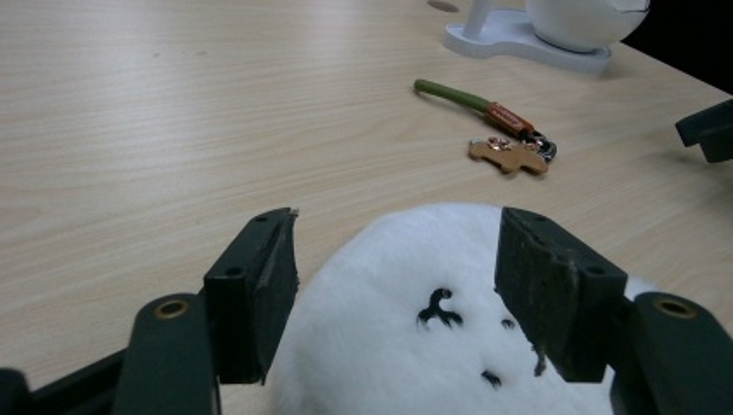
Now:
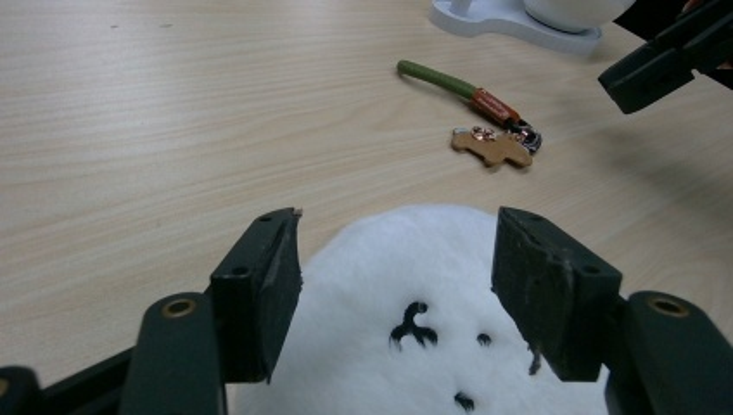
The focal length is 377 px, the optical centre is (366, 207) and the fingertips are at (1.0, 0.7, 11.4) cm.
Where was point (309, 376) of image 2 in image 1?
[343, 346]
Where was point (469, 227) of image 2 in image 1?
[489, 222]
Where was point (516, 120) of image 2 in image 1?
[530, 131]
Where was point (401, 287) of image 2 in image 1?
[427, 274]
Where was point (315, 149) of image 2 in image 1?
[339, 158]
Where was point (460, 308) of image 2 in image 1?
[484, 294]
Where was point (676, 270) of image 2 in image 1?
[701, 270]
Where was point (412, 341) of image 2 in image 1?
[438, 322]
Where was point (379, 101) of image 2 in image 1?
[398, 115]
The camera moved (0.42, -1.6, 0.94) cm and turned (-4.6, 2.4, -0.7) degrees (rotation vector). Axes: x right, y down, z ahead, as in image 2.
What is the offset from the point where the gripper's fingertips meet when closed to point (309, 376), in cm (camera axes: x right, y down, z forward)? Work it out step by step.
Same point in image 1: (343, 346)
Lens distortion: small
Corrected for the turn = (343, 346) rotated by (4.6, -2.4, 0.7) degrees = (326, 313)
Shift in y = 313 - 376 = -63 px
Pixels from centre = 313 - 207 = 106 px
Depth = (focal length * move down - pixels from centre * move ahead) / shift = (377 * (-1.6) - 106 * 0.94) / (-63) = (-603.2 - 99.64) / (-63) = -702.84 / (-63) = 11.2 cm
Right of the camera = (x - centre x) * depth / focal length = (309 - 366) * 11.2 / 377 = -1.7 cm
Down from the camera = (y - centre y) * depth / focal length = (376 - 207) * 11.2 / 377 = 5.0 cm
From the fingertips = (right, down, depth) - fingertips = (-1.7, 5.0, 11.2) - (1.0, 0.7, 11.4) = (-2.7, 4.3, -0.2) cm
Between the fingers? no
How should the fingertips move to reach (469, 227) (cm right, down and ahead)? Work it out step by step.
Same point in image 1: (489, 222)
Lens distortion: small
Corrected for the turn = (489, 222) rotated by (4.6, -2.4, 0.7) degrees = (472, 193)
Shift in y = 193 - 227 = -34 px
Pixels from centre = 193 - 207 = -14 px
Depth = (focal length * move down - pixels from centre * move ahead) / shift = (377 * (-1.6) - (-14) * 0.94) / (-34) = (-603.2 - (-13.16)) / (-34) = -590.04 / (-34) = 17.4 cm
Right of the camera = (x - centre x) * depth / focal length = (469 - 366) * 17.4 / 377 = 4.8 cm
Down from the camera = (y - centre y) * depth / focal length = (227 - 207) * 17.4 / 377 = 0.9 cm
From the fingertips = (right, down, depth) - fingertips = (4.8, 0.9, 17.4) - (1.0, 0.7, 11.4) = (3.8, 0.2, 6.0) cm
Between the fingers? no
